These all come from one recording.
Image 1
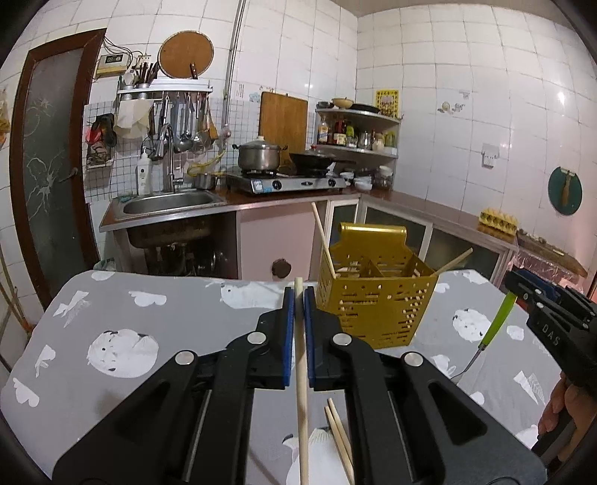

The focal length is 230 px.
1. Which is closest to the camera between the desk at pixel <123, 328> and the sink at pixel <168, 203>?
desk
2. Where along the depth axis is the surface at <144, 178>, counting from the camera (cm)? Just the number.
107.5
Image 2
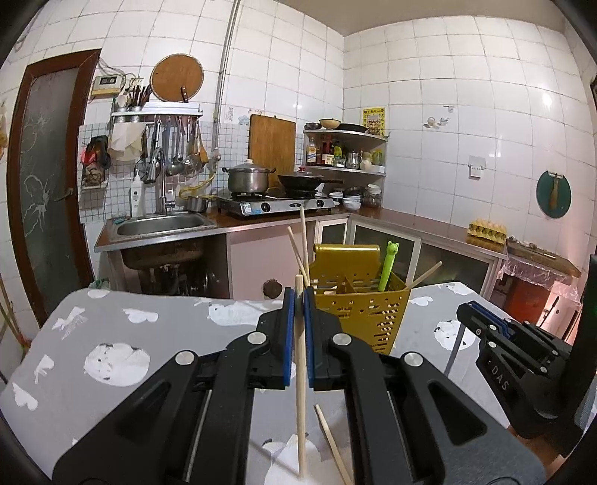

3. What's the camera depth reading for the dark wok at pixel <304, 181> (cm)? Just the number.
147.2
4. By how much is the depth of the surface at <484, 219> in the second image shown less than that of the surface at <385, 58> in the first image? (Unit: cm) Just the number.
28.6
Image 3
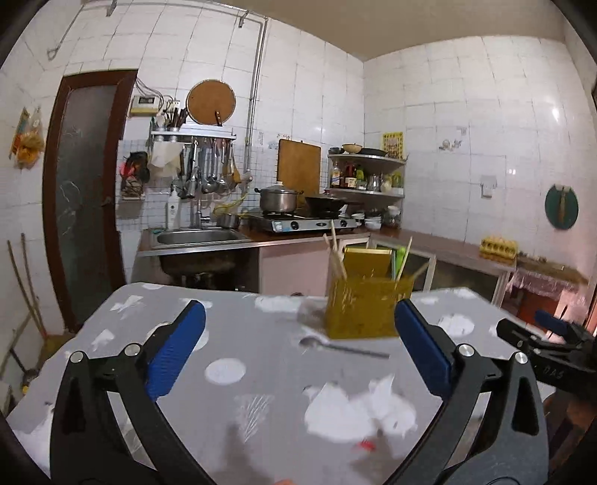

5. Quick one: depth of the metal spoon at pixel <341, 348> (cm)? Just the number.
37.7
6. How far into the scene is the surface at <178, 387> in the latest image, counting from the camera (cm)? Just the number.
23.9
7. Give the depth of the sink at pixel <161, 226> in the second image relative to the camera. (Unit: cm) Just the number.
97.8
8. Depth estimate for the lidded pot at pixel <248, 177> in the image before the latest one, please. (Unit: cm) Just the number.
123.6
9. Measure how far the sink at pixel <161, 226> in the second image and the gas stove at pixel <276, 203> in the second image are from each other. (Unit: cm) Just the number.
62.8
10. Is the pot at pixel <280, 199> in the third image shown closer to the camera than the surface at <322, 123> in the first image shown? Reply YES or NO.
YES
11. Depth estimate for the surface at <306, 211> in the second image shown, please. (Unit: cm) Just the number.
144.5
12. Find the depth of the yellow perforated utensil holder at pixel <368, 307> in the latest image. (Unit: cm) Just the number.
39.5
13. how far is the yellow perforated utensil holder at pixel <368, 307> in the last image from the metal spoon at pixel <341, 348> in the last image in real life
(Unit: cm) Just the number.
8.8
